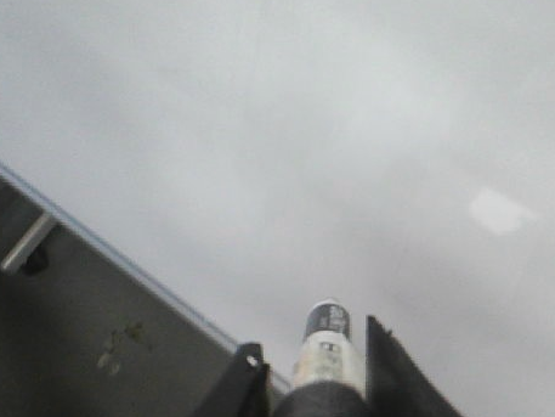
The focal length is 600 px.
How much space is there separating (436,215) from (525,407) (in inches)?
4.41

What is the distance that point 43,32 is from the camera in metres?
0.40

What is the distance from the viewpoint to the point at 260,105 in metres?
0.31

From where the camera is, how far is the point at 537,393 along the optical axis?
288mm

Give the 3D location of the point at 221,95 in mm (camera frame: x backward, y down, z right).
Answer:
(-328, -61, -30)

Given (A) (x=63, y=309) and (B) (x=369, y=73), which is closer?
(B) (x=369, y=73)

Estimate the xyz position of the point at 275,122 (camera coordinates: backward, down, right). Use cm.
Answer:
(-31.3, -4.5, -0.1)

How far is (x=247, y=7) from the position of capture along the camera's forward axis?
289mm

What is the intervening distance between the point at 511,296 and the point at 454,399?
0.09 m

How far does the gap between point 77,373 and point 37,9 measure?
0.93 metres

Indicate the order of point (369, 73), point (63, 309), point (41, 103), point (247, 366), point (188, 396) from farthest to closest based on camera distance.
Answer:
point (63, 309), point (188, 396), point (41, 103), point (369, 73), point (247, 366)

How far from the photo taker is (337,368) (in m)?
0.10

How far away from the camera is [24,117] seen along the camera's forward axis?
1.535 feet

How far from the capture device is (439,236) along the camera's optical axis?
11.12 inches

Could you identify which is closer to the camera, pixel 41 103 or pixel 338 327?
pixel 338 327

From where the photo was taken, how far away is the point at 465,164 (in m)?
0.26

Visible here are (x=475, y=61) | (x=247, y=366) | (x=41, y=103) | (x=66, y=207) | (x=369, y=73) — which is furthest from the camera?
(x=66, y=207)

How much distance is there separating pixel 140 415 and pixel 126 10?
0.94 metres

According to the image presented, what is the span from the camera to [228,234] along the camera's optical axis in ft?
1.26

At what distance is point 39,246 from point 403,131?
113.1 centimetres

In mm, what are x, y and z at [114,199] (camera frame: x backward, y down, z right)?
(-451, -6, -120)

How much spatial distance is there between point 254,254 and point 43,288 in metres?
0.99

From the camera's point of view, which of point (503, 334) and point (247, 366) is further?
point (503, 334)
